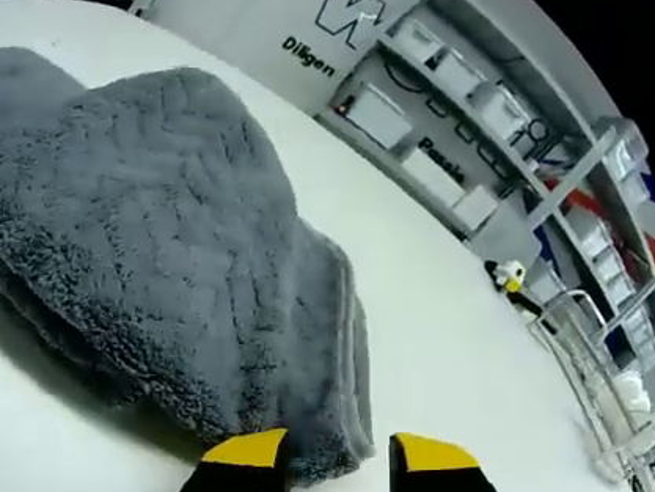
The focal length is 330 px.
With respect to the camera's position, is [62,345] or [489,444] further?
[489,444]

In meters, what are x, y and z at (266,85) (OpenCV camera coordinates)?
(-0.463, -1.235, 2.306)

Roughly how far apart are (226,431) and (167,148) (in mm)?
122

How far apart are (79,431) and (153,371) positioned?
0.038 m

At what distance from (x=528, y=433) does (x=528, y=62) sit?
2.130 m

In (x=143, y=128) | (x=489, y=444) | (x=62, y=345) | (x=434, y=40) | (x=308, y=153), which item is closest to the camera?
(x=62, y=345)

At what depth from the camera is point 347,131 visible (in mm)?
1914

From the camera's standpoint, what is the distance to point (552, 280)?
7.039 feet

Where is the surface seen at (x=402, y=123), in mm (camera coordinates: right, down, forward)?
(475, -794, 1996)

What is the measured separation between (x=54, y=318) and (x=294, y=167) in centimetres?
36.3

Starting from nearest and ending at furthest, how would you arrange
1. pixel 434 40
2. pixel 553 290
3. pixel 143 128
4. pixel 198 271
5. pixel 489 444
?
pixel 198 271 < pixel 143 128 < pixel 489 444 < pixel 434 40 < pixel 553 290

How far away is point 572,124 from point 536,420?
227.5cm

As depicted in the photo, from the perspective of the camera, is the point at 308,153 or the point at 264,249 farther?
the point at 308,153

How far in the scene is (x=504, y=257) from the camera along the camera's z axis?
5.759 ft

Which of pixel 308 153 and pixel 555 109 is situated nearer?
pixel 308 153

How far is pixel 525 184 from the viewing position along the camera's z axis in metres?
2.275

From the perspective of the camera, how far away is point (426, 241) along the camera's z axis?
597mm

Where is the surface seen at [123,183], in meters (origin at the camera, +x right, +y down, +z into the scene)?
(-0.077, -0.026, 0.108)

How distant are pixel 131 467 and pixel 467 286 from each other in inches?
22.66

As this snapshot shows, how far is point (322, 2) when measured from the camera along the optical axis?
1.986m

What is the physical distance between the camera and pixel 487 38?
1736 millimetres

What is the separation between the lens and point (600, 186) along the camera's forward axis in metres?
1.996

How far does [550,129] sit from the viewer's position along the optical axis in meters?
2.198
